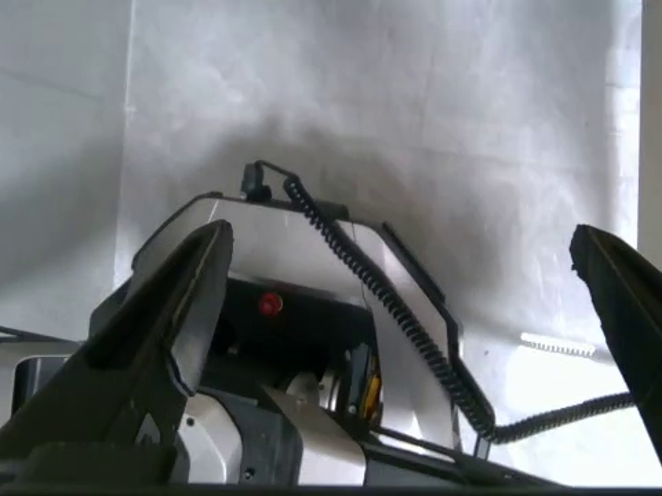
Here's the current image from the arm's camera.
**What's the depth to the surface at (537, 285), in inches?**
The surface at (537, 285) sits about 27.6 in away.

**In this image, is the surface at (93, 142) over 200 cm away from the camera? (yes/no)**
No

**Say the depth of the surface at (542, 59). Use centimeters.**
It's roughly 65.5 cm from the lens.

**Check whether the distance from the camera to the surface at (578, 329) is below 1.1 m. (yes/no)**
Yes

